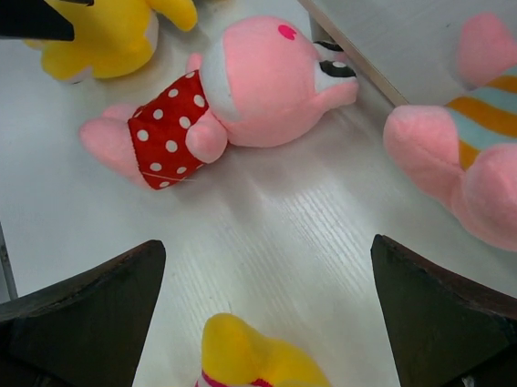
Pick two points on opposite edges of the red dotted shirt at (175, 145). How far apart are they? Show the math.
True size ≈ 6.2 cm
Opposite edges: (161, 94), (185, 177)
Apparent size = √((185 − 161)² + (177 − 94)²) = 86 px
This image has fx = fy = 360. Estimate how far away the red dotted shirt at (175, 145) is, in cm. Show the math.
Distance from the camera = focal length × true size / apparent size = 360 × 6.2 / 86 = 26.0 cm
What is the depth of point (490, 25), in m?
0.20
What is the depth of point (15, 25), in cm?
24.4
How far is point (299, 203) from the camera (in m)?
0.28
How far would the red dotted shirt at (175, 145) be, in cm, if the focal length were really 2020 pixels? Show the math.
Distance from the camera = focal length × true size / apparent size = 2020 × 6.2 / 86 = 145.6 cm
